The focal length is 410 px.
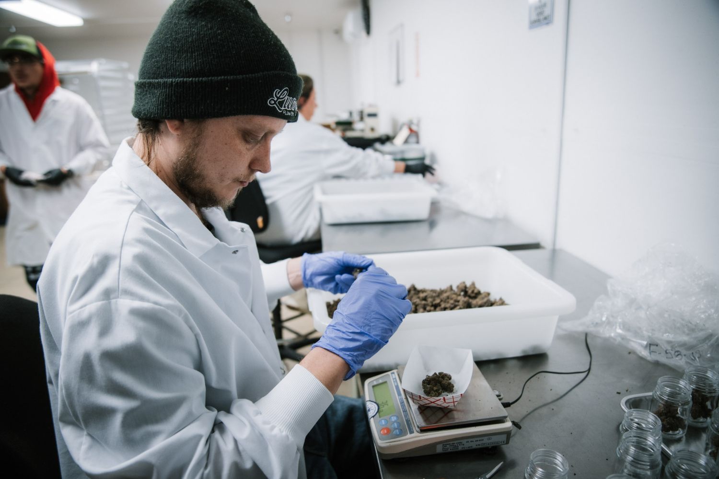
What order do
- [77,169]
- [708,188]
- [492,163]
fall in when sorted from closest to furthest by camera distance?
[708,188], [492,163], [77,169]

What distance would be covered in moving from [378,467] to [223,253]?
0.54m

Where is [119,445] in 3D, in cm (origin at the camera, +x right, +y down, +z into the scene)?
(-36, 31, 61)

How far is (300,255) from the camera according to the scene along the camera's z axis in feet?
7.70

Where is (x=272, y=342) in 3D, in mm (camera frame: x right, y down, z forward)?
(-220, 261, 1034)

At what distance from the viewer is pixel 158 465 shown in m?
0.60

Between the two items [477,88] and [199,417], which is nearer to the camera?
[199,417]

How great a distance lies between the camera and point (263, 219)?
2.22 metres

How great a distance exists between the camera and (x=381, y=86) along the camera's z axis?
5.16 m

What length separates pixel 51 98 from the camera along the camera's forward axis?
2.72 metres

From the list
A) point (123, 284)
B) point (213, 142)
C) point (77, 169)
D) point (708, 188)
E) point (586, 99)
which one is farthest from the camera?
point (77, 169)

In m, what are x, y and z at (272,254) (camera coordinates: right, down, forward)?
(-0.48, 0.08, 2.24)

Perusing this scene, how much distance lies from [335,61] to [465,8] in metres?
6.64

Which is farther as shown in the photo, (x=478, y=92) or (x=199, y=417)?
(x=478, y=92)

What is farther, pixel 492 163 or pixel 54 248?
pixel 492 163

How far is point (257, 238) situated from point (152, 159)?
1499 millimetres

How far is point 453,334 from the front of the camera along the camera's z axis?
975 millimetres

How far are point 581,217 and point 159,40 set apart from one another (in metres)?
1.41

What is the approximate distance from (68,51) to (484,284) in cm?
982

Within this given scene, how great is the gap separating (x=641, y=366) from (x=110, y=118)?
7.31 m

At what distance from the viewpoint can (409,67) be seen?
3688 millimetres

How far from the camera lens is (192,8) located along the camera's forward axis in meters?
0.73

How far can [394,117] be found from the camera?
14.8ft
